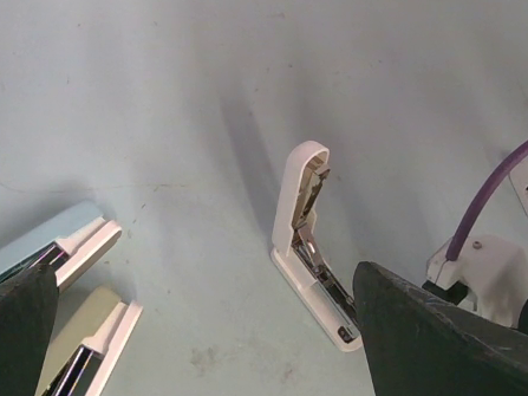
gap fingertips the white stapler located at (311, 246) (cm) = 26
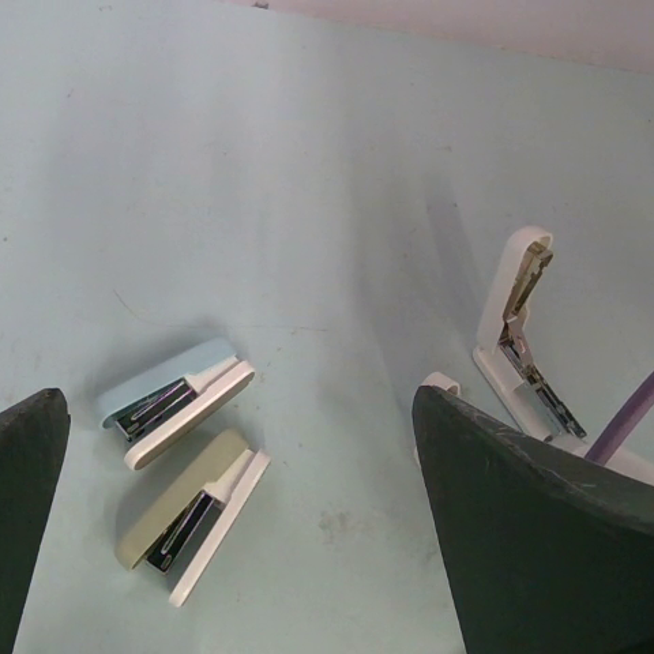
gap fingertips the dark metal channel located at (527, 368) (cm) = 35
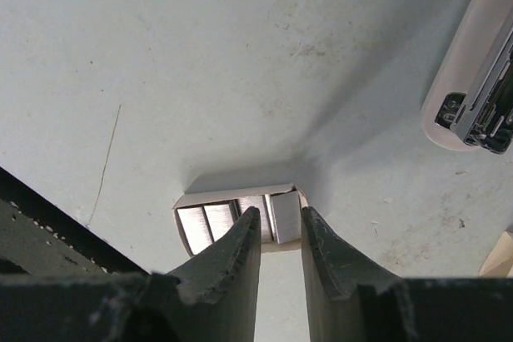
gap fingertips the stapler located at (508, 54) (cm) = 10
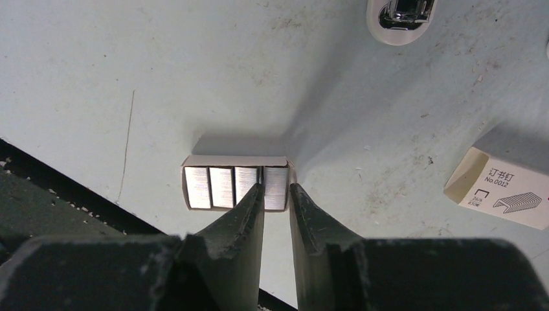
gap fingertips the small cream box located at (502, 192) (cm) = 12
